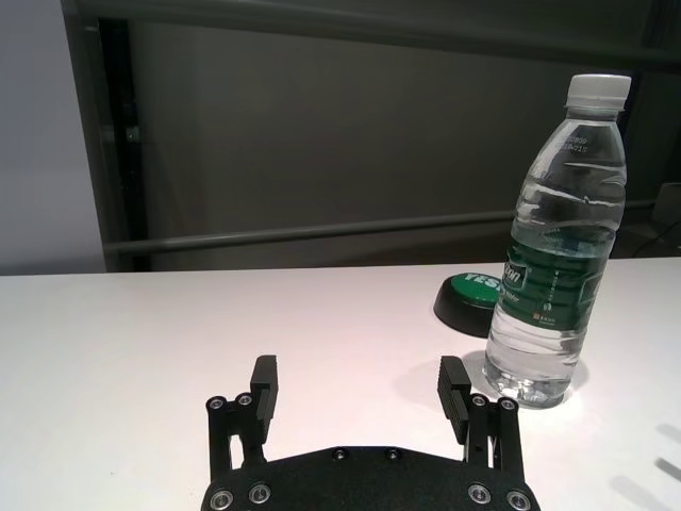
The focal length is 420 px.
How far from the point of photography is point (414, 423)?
0.903 feet

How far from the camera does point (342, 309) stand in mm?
414

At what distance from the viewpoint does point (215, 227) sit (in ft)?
2.864

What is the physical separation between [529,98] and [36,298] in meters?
1.087

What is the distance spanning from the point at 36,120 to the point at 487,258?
1.078m

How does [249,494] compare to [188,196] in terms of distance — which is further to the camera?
[188,196]

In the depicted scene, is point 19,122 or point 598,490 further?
point 19,122

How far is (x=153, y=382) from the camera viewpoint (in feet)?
0.977

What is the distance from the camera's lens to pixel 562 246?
0.830 feet

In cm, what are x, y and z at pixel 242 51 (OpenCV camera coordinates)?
(-17.5, -37.4, 76.4)

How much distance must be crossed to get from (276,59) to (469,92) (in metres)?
0.460

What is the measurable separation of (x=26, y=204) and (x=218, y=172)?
1.408 feet

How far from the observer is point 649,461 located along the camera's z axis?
25.5cm

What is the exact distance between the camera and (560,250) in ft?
0.833

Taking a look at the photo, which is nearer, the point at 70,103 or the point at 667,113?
the point at 70,103

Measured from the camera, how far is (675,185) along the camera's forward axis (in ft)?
3.447

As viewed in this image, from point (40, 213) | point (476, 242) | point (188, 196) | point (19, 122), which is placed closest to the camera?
point (19, 122)

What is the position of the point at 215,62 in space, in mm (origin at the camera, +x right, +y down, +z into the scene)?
(-221, -351, 755)

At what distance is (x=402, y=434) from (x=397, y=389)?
0.045 m

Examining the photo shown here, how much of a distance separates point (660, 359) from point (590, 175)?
22.8cm

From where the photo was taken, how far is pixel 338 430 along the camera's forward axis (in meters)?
0.266

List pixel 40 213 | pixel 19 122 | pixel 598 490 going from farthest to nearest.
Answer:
pixel 40 213 > pixel 19 122 > pixel 598 490

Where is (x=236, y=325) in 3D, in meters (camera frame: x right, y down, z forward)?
(-0.090, 0.063, 0.375)
